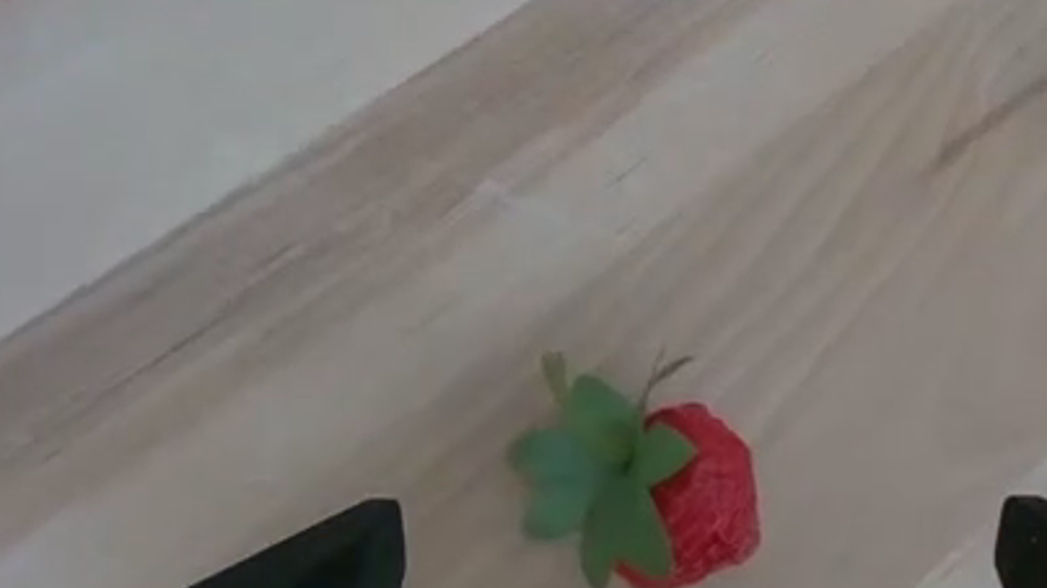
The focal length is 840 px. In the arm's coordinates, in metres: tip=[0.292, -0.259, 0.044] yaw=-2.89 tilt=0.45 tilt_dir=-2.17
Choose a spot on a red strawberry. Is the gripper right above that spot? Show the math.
Red strawberry: at (667, 493)
Where the gripper would land: (601, 487)
Offset right in the image ≈ 0.009 m
Offset up in the image ≈ 0.001 m
Image right, in the arm's axes = (cos(yaw), sin(yaw)) = (cos(-2.89), sin(-2.89)) = (-0.969, -0.249)
Image up, in the arm's axes = (-sin(yaw), cos(yaw)) = (0.249, -0.969)
Move = offset right * image right + offset up * image up = 0.009 * (-0.969, -0.249) + 0.001 * (0.249, -0.969) = (-0.008, -0.003) m
New position = tip + move = (0.292, -0.259) + (-0.008, -0.003) = (0.284, -0.262) m
Length of the move = sqrt((-0.008)^2 + (-0.003)^2) = 0.009 m
Lined up (within 0.02 m)? 0.009 < 0.02, so yes
